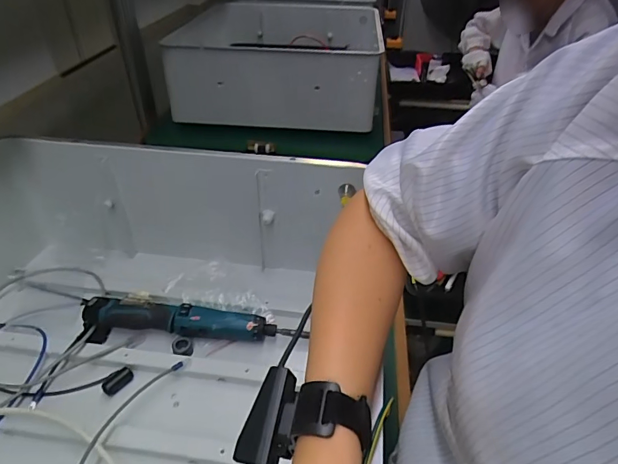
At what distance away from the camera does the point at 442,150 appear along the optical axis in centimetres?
30.1

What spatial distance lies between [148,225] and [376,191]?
0.552m

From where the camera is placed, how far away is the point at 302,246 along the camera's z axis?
0.758 m

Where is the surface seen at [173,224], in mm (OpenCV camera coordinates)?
(-245, -13, 773)

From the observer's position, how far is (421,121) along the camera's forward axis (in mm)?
2460

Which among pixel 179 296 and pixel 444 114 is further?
pixel 444 114

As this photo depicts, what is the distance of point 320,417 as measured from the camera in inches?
10.84

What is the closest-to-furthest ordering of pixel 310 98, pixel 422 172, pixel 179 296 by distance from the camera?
pixel 422 172 → pixel 179 296 → pixel 310 98

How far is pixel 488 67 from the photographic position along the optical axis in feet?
4.459

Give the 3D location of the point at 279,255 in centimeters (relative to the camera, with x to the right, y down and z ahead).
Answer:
(-5.3, 4.2, 77.1)

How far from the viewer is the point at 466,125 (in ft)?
1.002

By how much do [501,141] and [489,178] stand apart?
0.085ft

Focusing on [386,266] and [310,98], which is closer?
[386,266]

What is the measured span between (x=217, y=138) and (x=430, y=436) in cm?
135.1

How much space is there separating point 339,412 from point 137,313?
450 mm

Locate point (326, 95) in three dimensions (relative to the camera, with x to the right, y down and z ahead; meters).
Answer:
(0.052, -0.410, 1.285)

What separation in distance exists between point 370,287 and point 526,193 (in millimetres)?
142

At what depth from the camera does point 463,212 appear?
29.5cm

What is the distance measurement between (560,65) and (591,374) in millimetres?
174

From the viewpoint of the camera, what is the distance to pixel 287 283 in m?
0.768

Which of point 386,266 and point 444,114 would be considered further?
point 444,114

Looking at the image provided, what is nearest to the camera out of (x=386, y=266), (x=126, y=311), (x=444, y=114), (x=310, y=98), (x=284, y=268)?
(x=386, y=266)

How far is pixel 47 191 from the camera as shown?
76.9 centimetres
